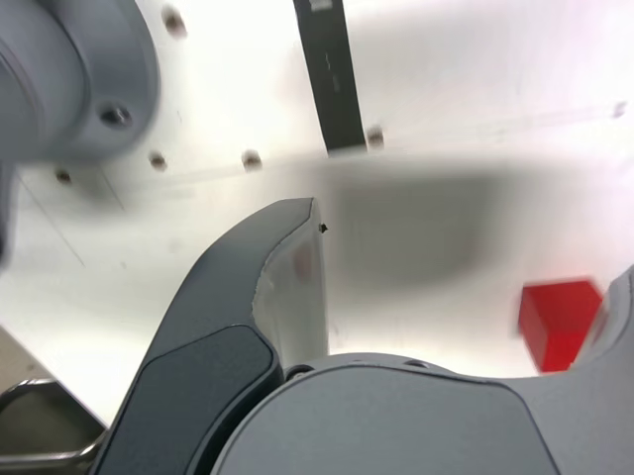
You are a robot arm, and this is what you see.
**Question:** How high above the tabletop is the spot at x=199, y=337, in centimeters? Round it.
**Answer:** 14

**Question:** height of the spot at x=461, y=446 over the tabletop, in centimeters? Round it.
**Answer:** 16

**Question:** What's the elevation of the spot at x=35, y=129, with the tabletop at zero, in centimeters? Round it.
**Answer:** 5

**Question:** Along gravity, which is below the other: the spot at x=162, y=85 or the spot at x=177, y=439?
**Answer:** spot at x=162, y=85

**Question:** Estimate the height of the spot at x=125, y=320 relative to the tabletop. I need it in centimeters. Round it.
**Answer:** 0

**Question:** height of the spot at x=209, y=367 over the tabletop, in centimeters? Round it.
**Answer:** 14

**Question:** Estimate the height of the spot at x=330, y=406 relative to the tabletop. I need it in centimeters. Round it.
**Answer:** 15

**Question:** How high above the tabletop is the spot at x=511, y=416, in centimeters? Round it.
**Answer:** 16

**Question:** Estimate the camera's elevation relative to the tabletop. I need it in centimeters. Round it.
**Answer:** 18

